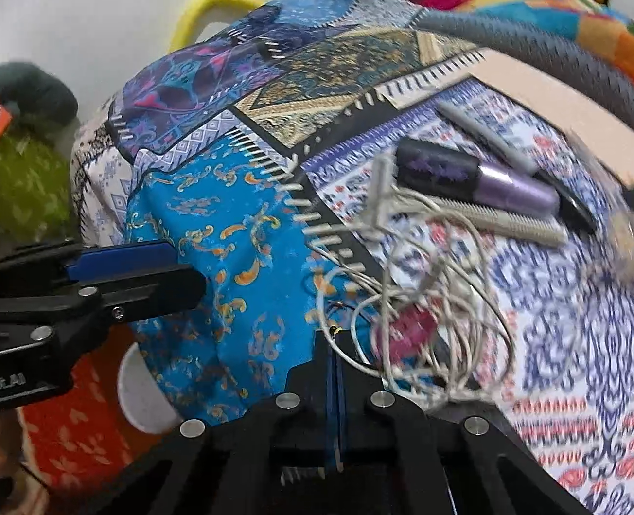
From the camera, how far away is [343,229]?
0.506 feet

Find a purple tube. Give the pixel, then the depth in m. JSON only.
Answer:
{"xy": [476, 176], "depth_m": 0.123}

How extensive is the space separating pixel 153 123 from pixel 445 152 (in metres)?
0.305

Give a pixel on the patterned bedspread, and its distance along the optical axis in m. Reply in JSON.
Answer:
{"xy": [218, 218], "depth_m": 0.184}

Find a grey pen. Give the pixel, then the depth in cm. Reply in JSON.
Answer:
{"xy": [505, 144], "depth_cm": 14.1}

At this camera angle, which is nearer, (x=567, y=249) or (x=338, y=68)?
(x=567, y=249)

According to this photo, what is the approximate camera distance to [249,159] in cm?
20.6

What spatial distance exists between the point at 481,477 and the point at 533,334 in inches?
3.31

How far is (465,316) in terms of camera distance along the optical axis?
117 millimetres

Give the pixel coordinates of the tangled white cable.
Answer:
(413, 305)

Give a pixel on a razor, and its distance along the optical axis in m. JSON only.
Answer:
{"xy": [482, 218], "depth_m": 0.130}

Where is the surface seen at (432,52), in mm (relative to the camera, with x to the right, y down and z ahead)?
(108, -197, 222)

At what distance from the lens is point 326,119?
0.673 ft

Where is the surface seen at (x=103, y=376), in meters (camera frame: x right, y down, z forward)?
(-0.672, 0.362, 0.710)

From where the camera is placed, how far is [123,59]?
71.8 cm

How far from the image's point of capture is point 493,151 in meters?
0.150

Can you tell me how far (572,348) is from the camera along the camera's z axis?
3.64 inches

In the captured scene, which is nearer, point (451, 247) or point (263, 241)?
point (451, 247)

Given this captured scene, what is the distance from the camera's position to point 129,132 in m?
0.269

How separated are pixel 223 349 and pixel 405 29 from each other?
1.232 feet

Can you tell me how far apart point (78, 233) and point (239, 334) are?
32.6 centimetres
